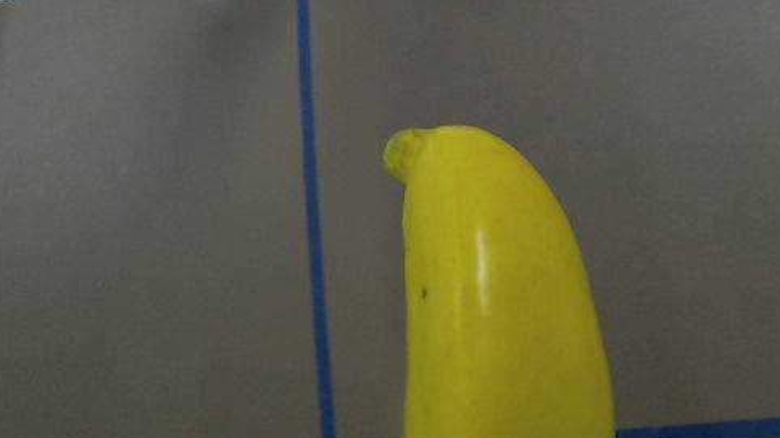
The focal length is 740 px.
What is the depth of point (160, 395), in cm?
50.1
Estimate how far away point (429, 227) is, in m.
0.161
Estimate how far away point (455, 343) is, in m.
0.142
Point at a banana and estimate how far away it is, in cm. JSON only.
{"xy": [510, 430], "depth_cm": 13.4}
